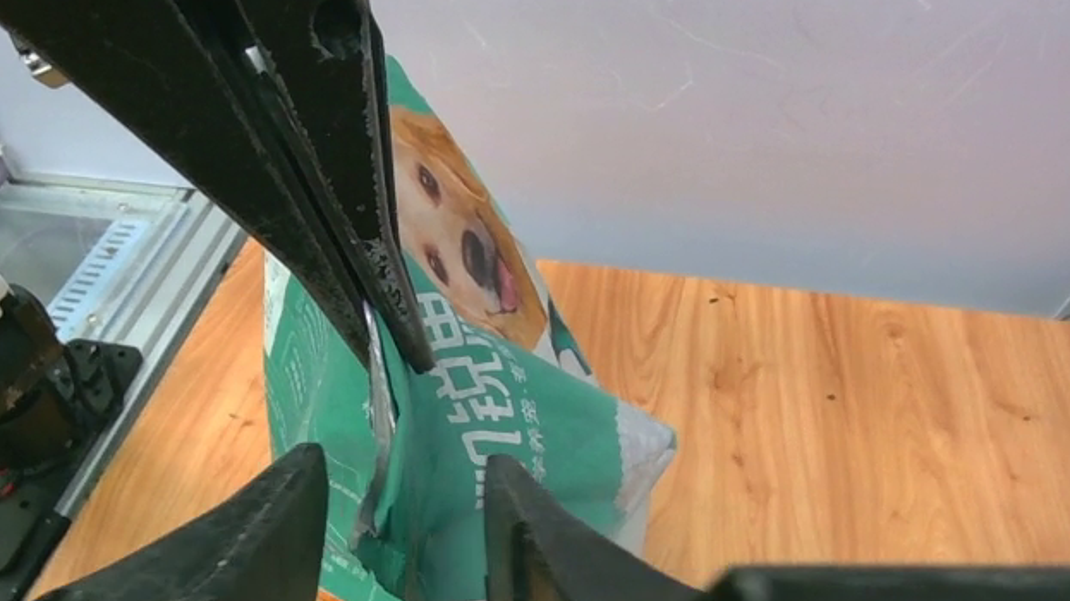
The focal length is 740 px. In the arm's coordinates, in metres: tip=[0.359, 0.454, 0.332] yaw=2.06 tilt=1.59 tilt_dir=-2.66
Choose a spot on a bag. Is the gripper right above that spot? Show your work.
Bag: pixel (507, 397)
Where the gripper would land: (404, 478)
Offset right in the picture: about 0.024 m
Offset up in the picture: about 0.030 m
Picture right, in the arm's axes = (cos(yaw), sin(yaw)) = (cos(2.06), sin(2.06)) = (-0.470, 0.883)
Picture up, in the arm's axes = (-sin(yaw), cos(yaw)) = (-0.883, -0.470)
Move = offset right * picture right + offset up * picture up = 0.024 * (-0.470, 0.883) + 0.030 * (-0.883, -0.470) = (-0.038, 0.007) m
Goal = tip + move = (0.359, 0.454) + (-0.038, 0.007) = (0.321, 0.461) m
Length of the move = sqrt((-0.038)^2 + 0.007^2) = 0.039 m
Lined up (within 0.02 m)? 0.039 >= 0.02, so no
